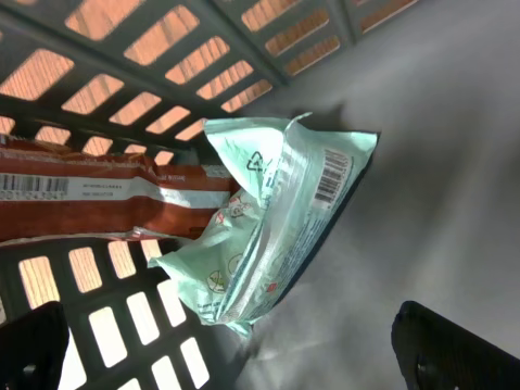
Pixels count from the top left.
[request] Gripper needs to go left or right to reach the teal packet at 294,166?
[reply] That's right.
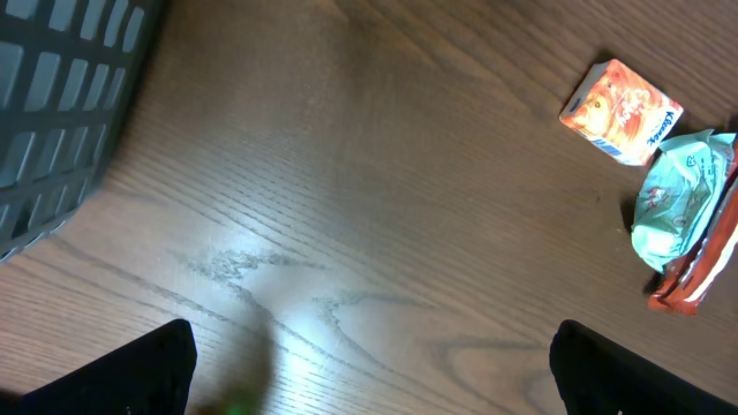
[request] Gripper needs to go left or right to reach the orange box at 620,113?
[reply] That's right.
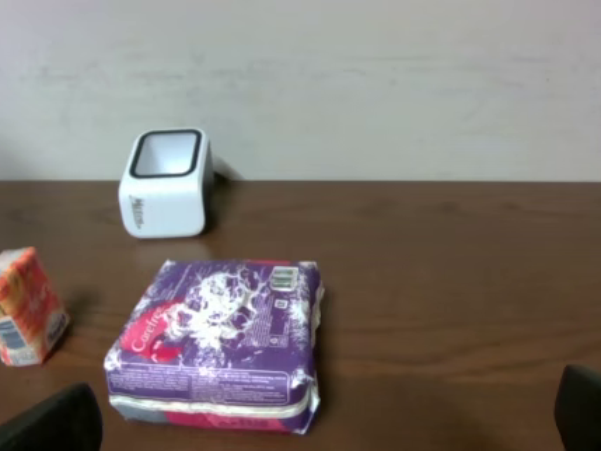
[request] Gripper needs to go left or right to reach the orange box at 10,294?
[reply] That's left.
